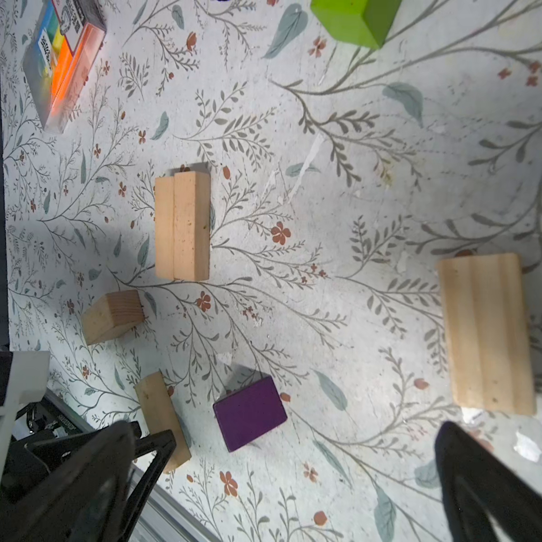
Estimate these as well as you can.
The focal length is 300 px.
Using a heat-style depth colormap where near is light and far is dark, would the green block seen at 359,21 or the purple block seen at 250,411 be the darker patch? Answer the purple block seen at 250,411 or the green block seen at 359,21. the purple block
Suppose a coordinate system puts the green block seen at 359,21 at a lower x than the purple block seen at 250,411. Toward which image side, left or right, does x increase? left
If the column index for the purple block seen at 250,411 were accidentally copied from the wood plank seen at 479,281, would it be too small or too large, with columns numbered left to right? too large
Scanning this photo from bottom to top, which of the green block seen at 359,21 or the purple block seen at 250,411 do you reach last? the green block
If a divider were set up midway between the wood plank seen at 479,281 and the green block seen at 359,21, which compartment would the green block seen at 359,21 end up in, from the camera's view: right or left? left
